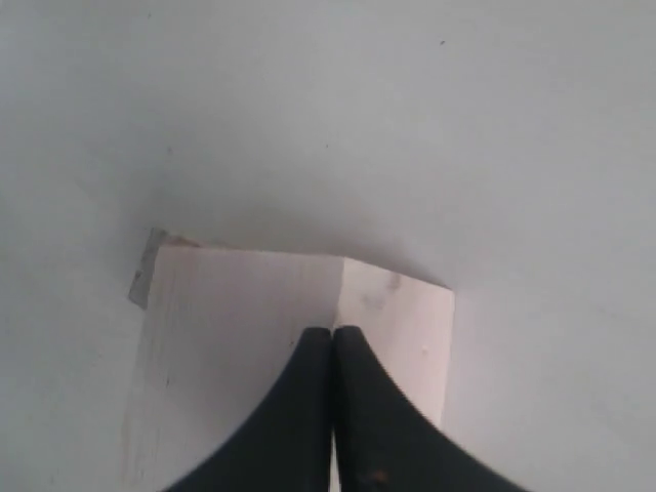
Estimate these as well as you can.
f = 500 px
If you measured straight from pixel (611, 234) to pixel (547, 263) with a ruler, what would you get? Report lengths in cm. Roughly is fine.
roughly 2 cm

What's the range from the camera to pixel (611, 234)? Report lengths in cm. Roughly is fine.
roughly 16 cm

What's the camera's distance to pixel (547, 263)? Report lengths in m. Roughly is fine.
roughly 0.17 m

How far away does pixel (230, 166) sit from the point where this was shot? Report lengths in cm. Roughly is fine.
roughly 27 cm

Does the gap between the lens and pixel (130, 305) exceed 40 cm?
no

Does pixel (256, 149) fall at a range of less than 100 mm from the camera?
no

